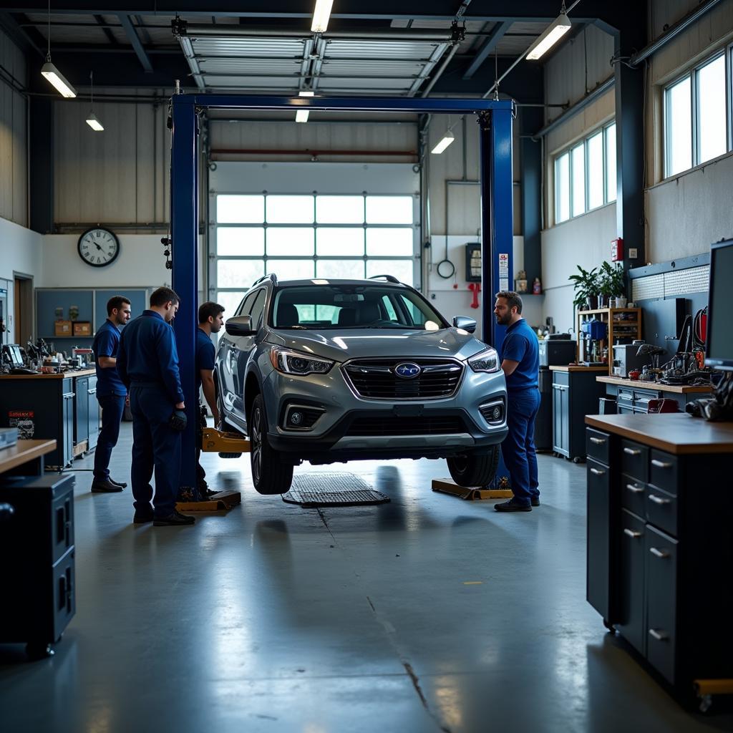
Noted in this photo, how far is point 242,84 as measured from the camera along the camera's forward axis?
49.8ft

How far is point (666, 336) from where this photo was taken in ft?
34.0

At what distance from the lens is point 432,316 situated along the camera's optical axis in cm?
684

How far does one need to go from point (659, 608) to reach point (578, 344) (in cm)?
1037

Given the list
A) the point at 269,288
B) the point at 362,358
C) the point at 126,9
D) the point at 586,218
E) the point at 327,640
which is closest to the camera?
the point at 327,640

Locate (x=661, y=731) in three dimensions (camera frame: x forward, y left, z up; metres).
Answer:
(2.74, -0.97, -1.20)

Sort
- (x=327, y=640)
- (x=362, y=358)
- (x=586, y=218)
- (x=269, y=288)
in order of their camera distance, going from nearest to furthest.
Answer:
(x=327, y=640), (x=362, y=358), (x=269, y=288), (x=586, y=218)

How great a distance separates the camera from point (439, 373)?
225 inches

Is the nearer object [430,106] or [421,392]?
[421,392]

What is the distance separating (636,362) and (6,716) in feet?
25.4

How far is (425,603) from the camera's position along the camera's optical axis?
13.8 ft

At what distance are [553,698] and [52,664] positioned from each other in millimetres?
1978

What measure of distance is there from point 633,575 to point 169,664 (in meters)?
1.91

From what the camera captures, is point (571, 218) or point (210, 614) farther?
point (571, 218)

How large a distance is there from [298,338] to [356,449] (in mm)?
896

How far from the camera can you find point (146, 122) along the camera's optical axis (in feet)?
56.0

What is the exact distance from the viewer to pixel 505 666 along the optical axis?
3.32 metres

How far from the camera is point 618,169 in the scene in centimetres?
1180

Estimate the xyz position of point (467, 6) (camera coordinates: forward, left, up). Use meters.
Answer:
(11.47, -1.38, 4.92)

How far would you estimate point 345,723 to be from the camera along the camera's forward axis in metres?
2.80

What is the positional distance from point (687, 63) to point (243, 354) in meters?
7.30

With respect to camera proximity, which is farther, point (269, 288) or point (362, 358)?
point (269, 288)

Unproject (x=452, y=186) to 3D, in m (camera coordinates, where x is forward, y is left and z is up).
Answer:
(17.45, -1.78, 3.75)
